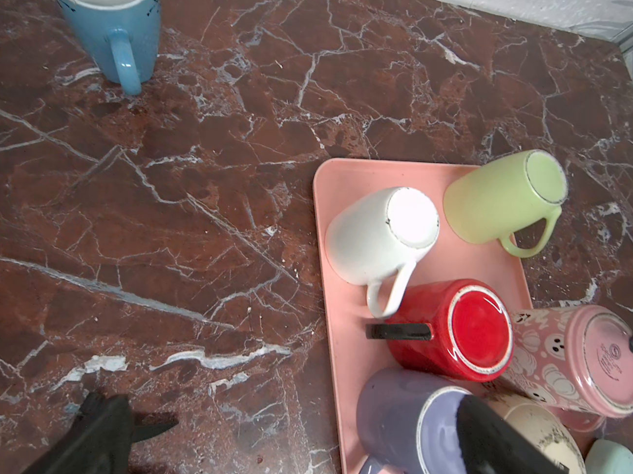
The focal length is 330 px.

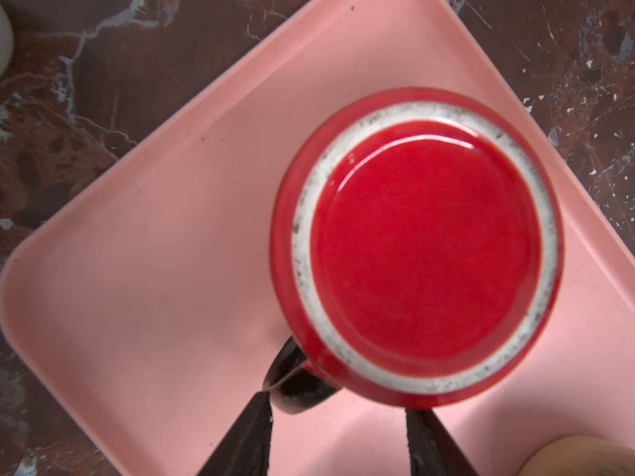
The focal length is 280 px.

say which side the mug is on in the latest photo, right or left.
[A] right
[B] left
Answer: [A]
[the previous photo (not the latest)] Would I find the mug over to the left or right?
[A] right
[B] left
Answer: [A]
